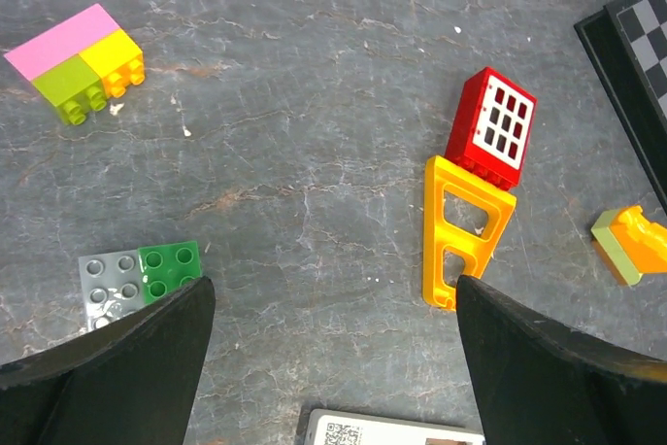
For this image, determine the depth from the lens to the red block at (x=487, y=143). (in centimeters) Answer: 36.9 cm
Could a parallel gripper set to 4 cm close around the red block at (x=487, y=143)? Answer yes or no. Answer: no
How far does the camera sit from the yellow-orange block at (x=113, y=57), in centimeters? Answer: 25.9 cm
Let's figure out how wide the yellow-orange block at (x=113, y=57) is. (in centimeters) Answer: 3.0 cm
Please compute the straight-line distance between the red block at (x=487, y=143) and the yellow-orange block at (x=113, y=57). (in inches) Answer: 11.6 in
